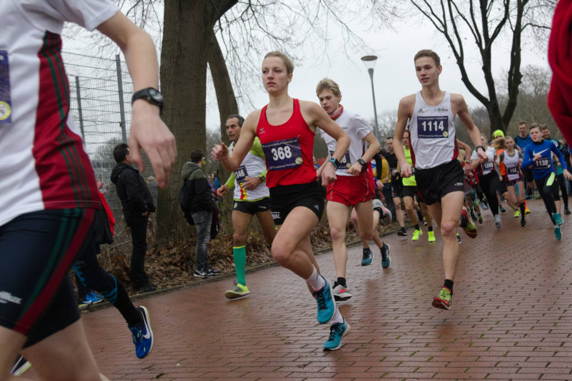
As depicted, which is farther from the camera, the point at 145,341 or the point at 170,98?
the point at 170,98

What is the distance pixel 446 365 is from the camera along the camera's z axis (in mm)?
4094

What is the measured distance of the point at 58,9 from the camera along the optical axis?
6.98 ft

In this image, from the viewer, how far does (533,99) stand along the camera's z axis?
6341cm

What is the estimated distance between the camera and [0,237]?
6.28 ft

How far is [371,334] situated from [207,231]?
227 inches

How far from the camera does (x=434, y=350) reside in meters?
4.50

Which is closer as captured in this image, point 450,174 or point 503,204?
point 450,174

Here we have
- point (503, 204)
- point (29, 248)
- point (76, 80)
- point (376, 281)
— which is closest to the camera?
point (29, 248)

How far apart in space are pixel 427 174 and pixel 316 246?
8535 millimetres

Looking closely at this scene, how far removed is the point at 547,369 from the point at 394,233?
12.7 metres

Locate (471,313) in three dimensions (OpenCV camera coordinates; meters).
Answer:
(1.66, 1.09, 5.67)

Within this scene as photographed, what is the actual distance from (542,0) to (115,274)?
2382 centimetres

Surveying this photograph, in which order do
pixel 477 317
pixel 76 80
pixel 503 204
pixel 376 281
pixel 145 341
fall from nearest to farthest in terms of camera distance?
1. pixel 145 341
2. pixel 477 317
3. pixel 376 281
4. pixel 76 80
5. pixel 503 204

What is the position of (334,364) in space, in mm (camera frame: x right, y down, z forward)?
(343, 1220, 4457)

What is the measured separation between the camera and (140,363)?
5.17m

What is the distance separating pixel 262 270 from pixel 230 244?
52.2 inches

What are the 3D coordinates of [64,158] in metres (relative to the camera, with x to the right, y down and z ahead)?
(-0.70, -0.10, 2.01)

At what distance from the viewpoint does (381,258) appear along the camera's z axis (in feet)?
33.4

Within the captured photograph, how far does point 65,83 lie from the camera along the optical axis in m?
2.14

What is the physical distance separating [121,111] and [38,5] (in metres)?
10.4

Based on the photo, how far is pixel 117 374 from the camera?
4.93 meters

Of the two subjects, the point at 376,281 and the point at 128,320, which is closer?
the point at 128,320
